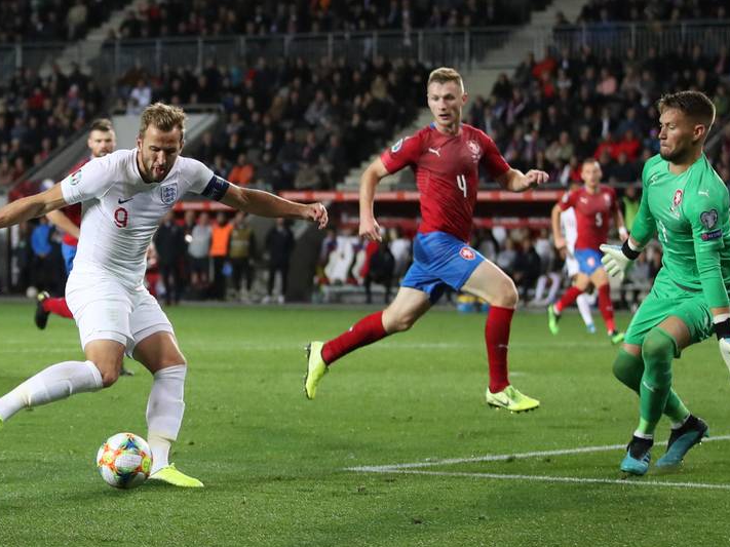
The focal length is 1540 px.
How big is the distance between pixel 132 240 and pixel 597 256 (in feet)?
43.6

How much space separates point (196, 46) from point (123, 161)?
106 ft

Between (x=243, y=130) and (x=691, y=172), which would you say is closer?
(x=691, y=172)

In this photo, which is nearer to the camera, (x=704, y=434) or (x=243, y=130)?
(x=704, y=434)

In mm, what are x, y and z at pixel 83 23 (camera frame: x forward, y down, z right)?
(43302, -7062, -7929)

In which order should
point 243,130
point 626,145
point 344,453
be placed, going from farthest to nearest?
point 243,130, point 626,145, point 344,453

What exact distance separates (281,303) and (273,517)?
25.7 metres

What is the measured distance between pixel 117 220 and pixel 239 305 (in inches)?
938

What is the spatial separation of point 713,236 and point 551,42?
2828cm

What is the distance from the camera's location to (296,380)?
14625 mm

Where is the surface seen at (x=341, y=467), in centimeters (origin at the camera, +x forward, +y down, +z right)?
(882, 111, -14)

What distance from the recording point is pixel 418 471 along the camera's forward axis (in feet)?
28.3

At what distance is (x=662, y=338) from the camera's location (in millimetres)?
8464

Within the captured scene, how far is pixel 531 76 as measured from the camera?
113 ft

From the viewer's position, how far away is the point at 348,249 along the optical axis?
1264 inches

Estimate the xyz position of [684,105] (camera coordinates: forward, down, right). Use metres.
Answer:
(8.44, -0.92, 1.74)

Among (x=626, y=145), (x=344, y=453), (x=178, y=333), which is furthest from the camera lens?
(x=626, y=145)

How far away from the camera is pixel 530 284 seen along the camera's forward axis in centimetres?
3073

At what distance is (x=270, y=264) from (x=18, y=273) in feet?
21.6

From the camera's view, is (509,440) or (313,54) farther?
(313,54)

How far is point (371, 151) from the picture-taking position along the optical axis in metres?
35.3

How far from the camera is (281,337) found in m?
21.1

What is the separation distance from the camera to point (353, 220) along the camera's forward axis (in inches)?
1314
